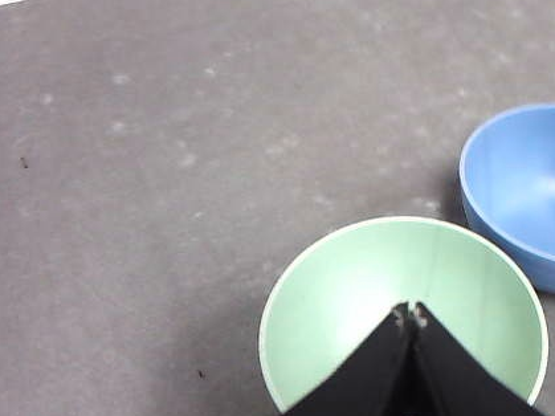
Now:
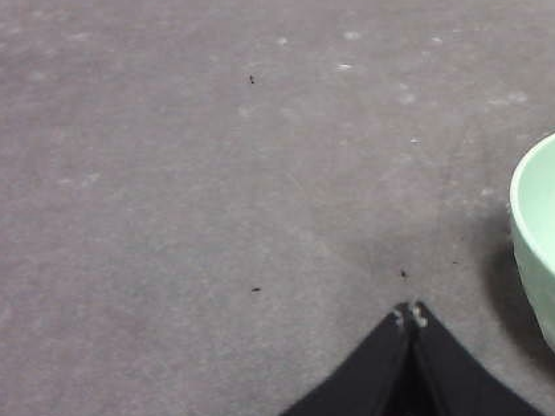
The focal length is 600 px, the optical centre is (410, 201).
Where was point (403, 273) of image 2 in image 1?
[203, 373]
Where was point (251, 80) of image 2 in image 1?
[23, 163]
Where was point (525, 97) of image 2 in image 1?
[297, 141]
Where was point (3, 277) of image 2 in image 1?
out of view
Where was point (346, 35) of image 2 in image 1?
[115, 79]
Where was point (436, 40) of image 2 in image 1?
[209, 72]
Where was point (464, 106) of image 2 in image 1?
[242, 161]
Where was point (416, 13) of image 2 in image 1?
[185, 35]
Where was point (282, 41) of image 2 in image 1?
[48, 100]
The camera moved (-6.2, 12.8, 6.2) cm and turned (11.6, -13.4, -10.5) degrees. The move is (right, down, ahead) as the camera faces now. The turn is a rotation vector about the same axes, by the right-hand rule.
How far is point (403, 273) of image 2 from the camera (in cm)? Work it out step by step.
Match in image 1: (203, 373)
Lens distortion: small
Without the rotation = (203, 373) rotated by (-11.6, 13.4, 10.5) degrees = (302, 469)
Shift in y = 469 - 273 = 196 px
Pixels from centre = 469 - 201 = 268 px
Depth = (focal length · move down - pixels from centre · move ahead) / shift = (600 · 12.8 - 268 · 6.2) / 196 = (7680 - 1661.6) / 196 = 6018.4 / 196 = 30.7 cm
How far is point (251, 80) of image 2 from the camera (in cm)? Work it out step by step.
Match in image 1: (23, 163)
Lens distortion: small
Without the rotation = (23, 163) rotated by (-11.6, 13.4, 10.5) degrees = (200, 232)
Shift in y = 232 - 80 = 152 px
Pixels from centre = 232 - 201 = 31 px
Depth = (focal length · move down - pixels from centre · move ahead) / shift = (600 · 12.8 - 31 · 6.2) / 152 = (7680 - 192.2) / 152 = 7487.8 / 152 = 49.3 cm
